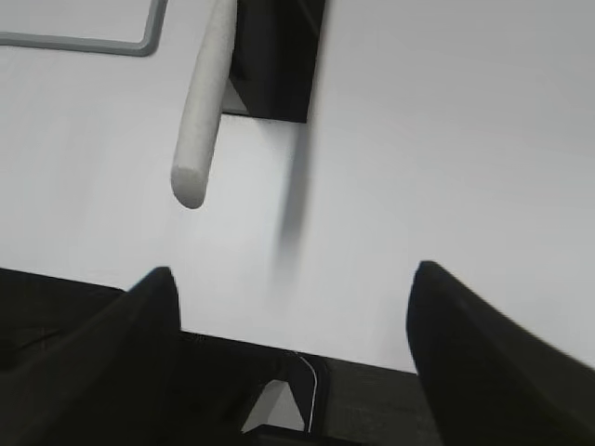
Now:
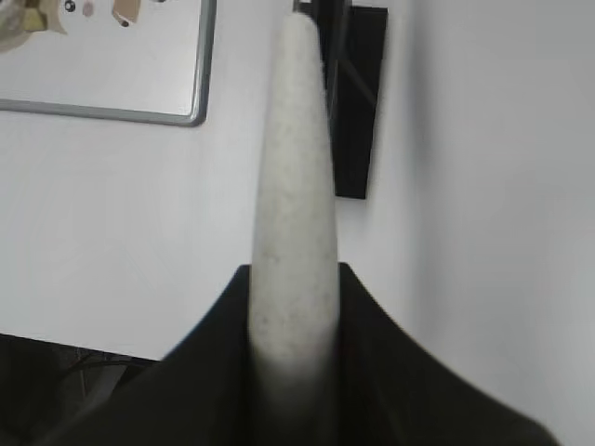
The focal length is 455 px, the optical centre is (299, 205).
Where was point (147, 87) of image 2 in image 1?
[104, 21]
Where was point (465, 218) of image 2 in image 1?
[402, 143]
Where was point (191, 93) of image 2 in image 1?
[144, 25]
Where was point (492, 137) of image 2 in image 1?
[428, 67]
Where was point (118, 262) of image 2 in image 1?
[59, 185]
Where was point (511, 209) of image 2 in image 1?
[447, 134]
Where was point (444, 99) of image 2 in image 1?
[383, 33]
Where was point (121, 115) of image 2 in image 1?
[77, 45]
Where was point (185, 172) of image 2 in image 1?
[133, 99]
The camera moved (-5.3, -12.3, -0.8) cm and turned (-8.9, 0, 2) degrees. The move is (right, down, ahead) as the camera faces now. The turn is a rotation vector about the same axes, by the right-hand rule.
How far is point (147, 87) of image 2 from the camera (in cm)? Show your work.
Same point in image 1: (104, 21)
Lens distortion: small
With the camera's turn undone = (104, 21) rotated by (8.9, 0, -2) degrees = (80, -60)
Parallax in y = -60 - 87 = -147 px
Pixels from centre = -60 - 205 = -265 px
Depth = (focal length · move down - pixels from centre · move ahead) / parallax = (455 · (-12.3) - (-265) · (-0.8)) / (-147) = (-5596.5 - 212) / (-147) = -5808.5 / (-147) = 39.5 cm
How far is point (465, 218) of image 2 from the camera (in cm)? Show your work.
Same point in image 1: (402, 143)
Lens distortion: small
With the camera's turn undone = (402, 143) rotated by (8.9, 0, -2) degrees = (402, 65)
Parallax in y = 65 - 218 = -153 px
Pixels from centre = 65 - 205 = -140 px
Depth = (focal length · move down - pixels from centre · move ahead) / parallax = (455 · (-12.3) - (-140) · (-0.8)) / (-153) = (-5596.5 - 112) / (-153) = -5708.5 / (-153) = 37.3 cm
